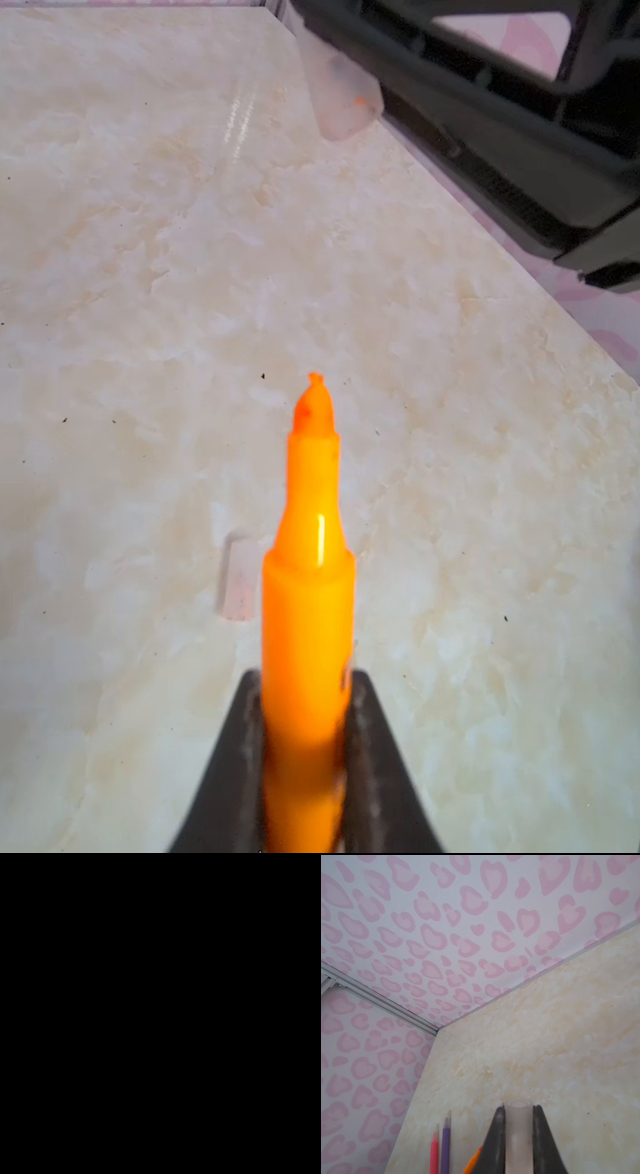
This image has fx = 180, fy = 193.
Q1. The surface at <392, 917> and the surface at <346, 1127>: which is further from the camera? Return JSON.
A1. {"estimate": "surface at <346, 1127>"}

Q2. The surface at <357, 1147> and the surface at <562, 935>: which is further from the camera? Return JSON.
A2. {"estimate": "surface at <357, 1147>"}

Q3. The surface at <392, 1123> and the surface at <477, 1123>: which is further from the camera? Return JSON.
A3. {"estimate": "surface at <392, 1123>"}

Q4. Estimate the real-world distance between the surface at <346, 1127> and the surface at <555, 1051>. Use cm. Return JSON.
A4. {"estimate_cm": 69.4}

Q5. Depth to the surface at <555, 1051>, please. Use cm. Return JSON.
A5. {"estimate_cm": 32.5}

